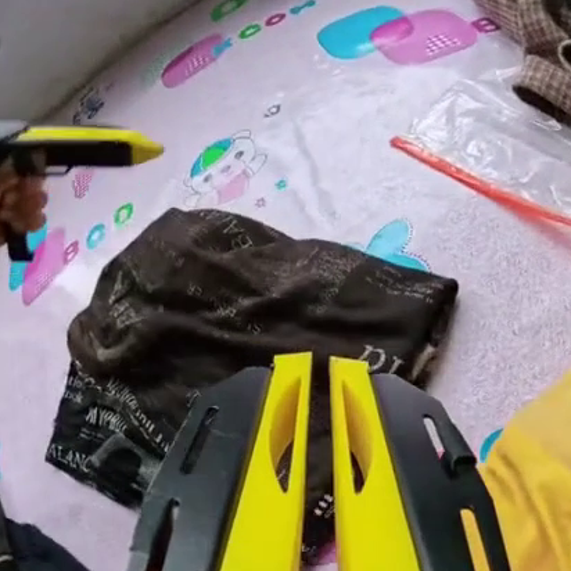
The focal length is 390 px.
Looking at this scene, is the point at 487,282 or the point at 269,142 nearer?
the point at 487,282

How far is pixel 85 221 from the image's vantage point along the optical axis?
24.91 inches

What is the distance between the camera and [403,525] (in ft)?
0.20

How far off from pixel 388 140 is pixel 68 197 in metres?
0.60

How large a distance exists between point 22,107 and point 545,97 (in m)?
1.19

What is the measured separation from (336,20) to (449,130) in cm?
33.8

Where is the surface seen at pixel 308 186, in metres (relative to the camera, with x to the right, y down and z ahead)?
(0.025, -0.114, 0.444)

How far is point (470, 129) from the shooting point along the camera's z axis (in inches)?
15.27

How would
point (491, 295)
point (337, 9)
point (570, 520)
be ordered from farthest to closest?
1. point (337, 9)
2. point (491, 295)
3. point (570, 520)

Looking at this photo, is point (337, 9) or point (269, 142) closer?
point (269, 142)

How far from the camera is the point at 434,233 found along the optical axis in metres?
0.36

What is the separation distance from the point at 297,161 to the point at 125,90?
0.56 m

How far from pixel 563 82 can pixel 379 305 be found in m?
0.31

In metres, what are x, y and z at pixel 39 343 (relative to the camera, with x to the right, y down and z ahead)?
(-0.406, 0.079, 0.567)

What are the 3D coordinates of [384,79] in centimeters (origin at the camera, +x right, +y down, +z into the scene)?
(12.3, -27.3, 47.0)

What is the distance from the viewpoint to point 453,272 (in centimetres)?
33.4

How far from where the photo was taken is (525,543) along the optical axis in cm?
17.2

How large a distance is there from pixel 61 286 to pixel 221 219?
0.33m

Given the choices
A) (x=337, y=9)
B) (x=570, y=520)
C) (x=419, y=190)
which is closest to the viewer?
(x=570, y=520)

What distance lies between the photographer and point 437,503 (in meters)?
0.06

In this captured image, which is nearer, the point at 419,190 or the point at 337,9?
the point at 419,190

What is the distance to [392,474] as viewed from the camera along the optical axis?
72mm

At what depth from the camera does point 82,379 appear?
1.573ft
